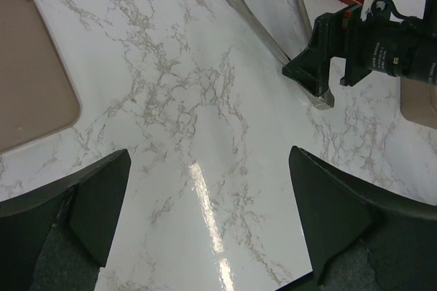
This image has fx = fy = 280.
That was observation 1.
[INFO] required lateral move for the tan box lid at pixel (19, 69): left
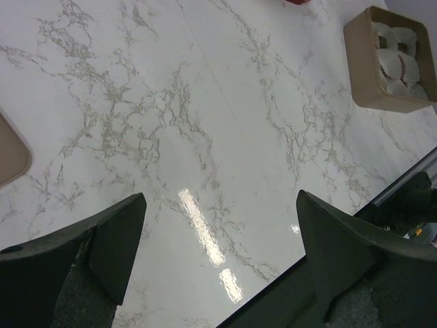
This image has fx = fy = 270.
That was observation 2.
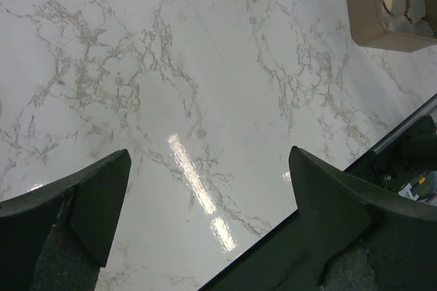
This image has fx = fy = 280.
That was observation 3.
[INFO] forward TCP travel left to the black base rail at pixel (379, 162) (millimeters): 169
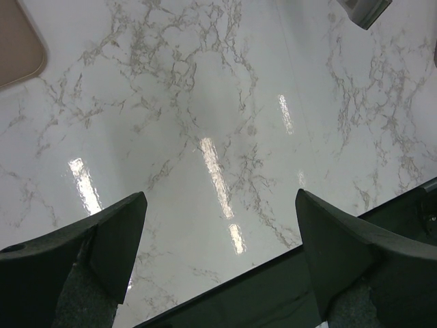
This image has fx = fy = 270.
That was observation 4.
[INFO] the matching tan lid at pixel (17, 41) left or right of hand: left
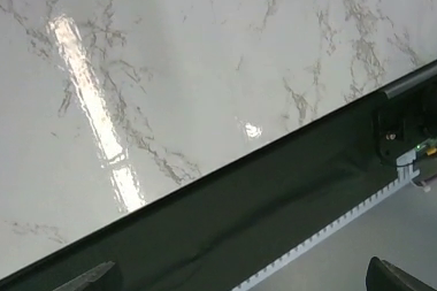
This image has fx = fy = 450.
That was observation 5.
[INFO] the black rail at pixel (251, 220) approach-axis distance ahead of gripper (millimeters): 188
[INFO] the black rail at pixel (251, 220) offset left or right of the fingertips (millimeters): right 7
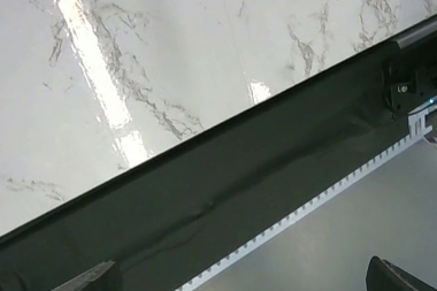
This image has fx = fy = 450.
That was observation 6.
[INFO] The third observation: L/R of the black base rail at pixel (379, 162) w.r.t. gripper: right
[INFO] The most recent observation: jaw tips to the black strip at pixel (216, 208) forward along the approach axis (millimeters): 178
